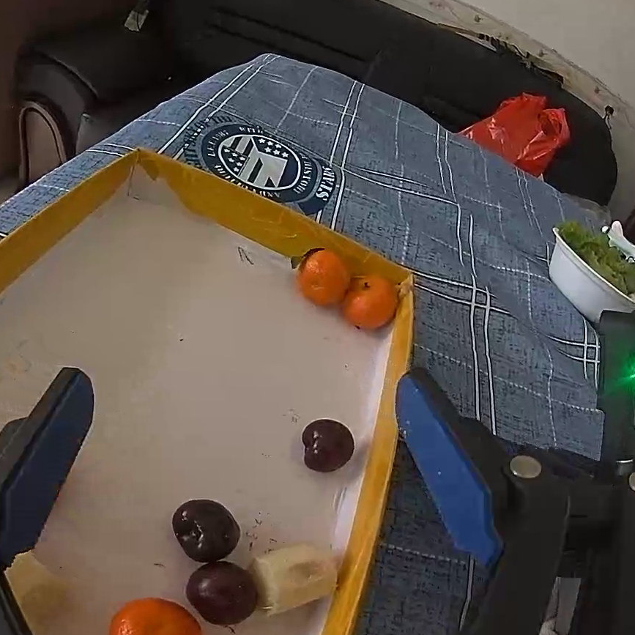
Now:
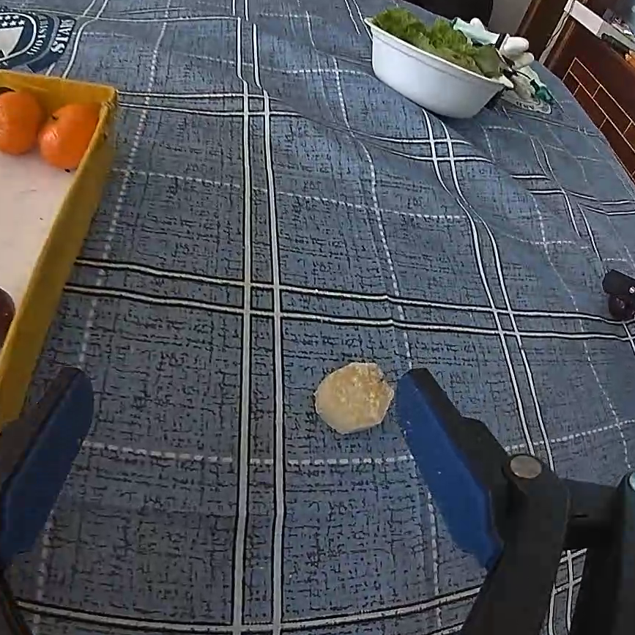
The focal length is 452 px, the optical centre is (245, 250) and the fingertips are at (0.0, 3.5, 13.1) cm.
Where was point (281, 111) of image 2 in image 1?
[498, 308]
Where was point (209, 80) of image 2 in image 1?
[448, 267]
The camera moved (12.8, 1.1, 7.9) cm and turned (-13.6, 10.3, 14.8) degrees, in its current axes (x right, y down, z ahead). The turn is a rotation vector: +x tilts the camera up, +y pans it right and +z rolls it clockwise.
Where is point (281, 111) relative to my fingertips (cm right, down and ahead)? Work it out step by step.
Match in image 1: (498, 308)
Lens distortion: too large to triangulate
Estimated depth: about 30.7 cm
Right of the camera: about 2.5 cm
Down from the camera: about -9.8 cm
From the fingertips = (right, down, depth) - fingertips = (2.5, -9.8, 30.7) - (0.0, 3.5, 13.1) = (2.5, -13.3, 17.6) cm
Between the fingers? no
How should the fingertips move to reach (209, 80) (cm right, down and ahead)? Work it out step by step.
Match in image 1: (448, 267)
Lens distortion: too large to triangulate
Estimated depth: about 31.8 cm
Right of the camera: about -2.7 cm
Down from the camera: about -12.7 cm
From the fingertips = (right, down, depth) - fingertips = (-2.7, -12.7, 31.8) - (0.0, 3.5, 13.1) = (-2.7, -16.2, 18.7) cm
Between the fingers? no
